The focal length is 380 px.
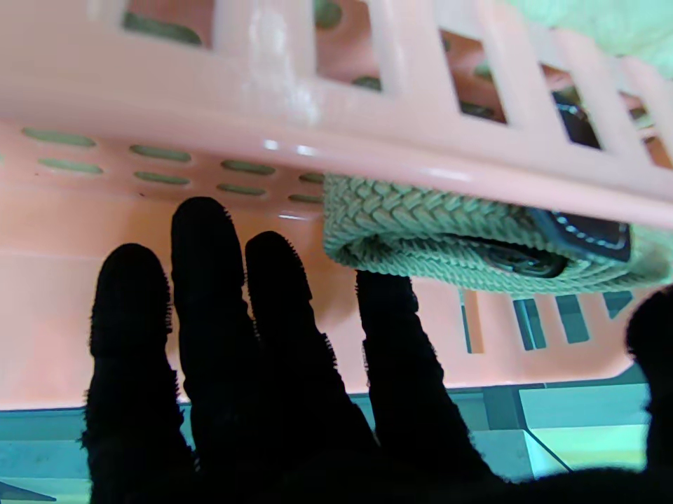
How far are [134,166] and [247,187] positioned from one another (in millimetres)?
42

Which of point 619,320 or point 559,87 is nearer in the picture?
point 559,87

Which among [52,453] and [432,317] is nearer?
[432,317]

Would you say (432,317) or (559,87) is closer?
(559,87)

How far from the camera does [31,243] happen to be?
13.6 cm

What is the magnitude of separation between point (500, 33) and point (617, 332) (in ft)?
0.42

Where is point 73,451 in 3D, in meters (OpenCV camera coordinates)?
(-0.285, 0.216, 0.402)

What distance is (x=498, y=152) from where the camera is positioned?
0.06 m

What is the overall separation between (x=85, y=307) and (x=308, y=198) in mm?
96

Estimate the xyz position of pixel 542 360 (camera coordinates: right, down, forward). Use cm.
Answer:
(9.3, 4.9, 17.6)

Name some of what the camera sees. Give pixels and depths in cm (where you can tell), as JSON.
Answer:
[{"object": "box wall", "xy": [88, 204], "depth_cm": 14.7}, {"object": "roll", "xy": [438, 239]}]

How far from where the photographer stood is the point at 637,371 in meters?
0.33

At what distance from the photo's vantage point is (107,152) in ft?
0.42

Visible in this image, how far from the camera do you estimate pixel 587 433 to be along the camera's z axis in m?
0.32

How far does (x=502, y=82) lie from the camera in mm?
72

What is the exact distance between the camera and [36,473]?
0.40 m

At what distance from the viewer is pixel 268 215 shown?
0.572 feet

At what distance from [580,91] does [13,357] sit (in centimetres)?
18.0
